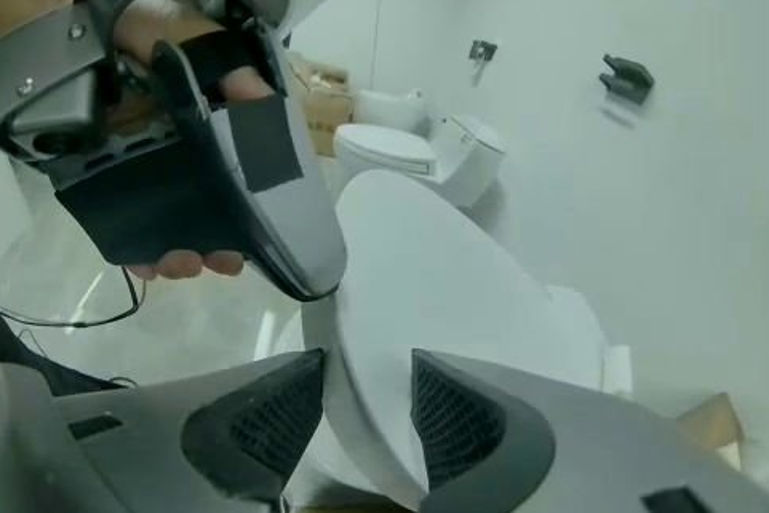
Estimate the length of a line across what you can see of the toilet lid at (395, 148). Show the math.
True size ≈ 43.8 cm
Edge pixels: (336, 132), (433, 159)
Apparent size = √((433 − 336)² + (159 − 132)²) = 101 px
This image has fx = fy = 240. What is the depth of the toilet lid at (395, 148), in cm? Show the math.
Depth = focal length × true size ÷ apparent size = 240 × 43.8 ÷ 101 = 104.1 cm
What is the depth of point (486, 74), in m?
1.35
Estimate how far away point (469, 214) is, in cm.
139.2
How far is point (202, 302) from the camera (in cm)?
72.3
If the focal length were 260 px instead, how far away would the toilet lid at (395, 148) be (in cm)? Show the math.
Depth = focal length × true size ÷ apparent size = 260 × 43.8 ÷ 101 = 112.8 cm
